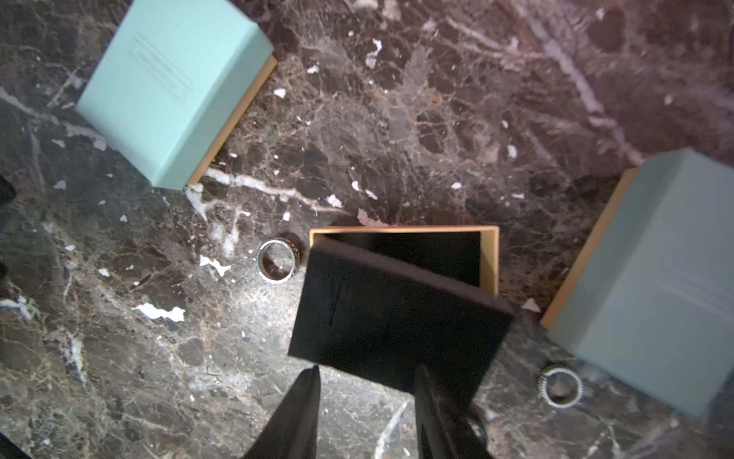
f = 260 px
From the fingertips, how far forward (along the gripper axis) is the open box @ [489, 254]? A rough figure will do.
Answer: The remaining forward travel before the fingers are even with the open box @ [489, 254] is 3 cm.
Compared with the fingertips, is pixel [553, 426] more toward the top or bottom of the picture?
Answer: Pixel [553, 426] is closer to the bottom edge than the fingertips.
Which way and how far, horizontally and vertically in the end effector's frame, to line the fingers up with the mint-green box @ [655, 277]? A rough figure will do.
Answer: The alignment correction needed for the mint-green box @ [655, 277] in the tool frame is 11 cm to the right and 3 cm up.
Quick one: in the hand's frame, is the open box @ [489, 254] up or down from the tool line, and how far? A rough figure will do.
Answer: The up/down move of the end effector in its own frame that lines it up with the open box @ [489, 254] is 3 cm up.
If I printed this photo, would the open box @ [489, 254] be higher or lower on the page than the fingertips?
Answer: In the photo, the open box @ [489, 254] appears higher than the fingertips.
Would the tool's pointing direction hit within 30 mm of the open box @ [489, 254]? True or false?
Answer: false
